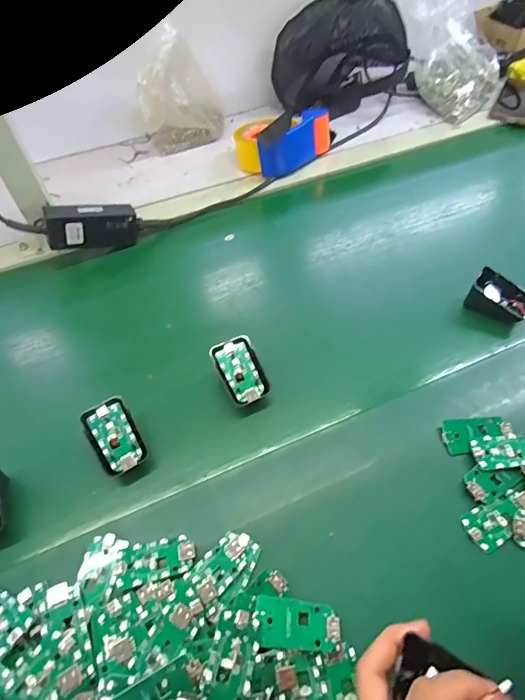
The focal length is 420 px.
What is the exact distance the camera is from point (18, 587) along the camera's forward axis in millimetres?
334

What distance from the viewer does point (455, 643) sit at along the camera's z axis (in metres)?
0.31

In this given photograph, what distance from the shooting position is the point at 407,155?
2.413ft

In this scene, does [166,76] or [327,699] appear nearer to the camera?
[327,699]

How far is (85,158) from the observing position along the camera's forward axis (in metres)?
0.75

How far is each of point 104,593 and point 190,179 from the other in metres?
0.59

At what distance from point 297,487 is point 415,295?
1.230 feet

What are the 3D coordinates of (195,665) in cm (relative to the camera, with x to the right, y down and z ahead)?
(-4.5, 20.9, 27.6)

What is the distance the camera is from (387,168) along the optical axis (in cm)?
73.7

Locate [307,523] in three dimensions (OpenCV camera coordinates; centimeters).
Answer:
(3.9, 14.9, 35.8)

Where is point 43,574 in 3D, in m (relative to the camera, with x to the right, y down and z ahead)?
(-0.180, 0.184, 0.341)

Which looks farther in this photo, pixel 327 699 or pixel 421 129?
pixel 421 129

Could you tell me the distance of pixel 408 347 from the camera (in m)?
0.66

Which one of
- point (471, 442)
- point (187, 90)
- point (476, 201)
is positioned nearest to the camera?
point (471, 442)

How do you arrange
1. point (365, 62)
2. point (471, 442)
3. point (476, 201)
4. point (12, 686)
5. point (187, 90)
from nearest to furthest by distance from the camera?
1. point (12, 686)
2. point (471, 442)
3. point (476, 201)
4. point (187, 90)
5. point (365, 62)

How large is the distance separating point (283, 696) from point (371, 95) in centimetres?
93.7

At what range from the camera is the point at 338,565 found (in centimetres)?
34.2

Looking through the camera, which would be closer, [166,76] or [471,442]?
[471,442]

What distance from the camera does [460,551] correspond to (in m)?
0.34

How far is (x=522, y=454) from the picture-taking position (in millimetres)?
374

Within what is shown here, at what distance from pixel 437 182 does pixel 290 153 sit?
28.3 cm

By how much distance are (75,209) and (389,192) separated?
0.52 m

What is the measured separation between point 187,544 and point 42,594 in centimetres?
11.6
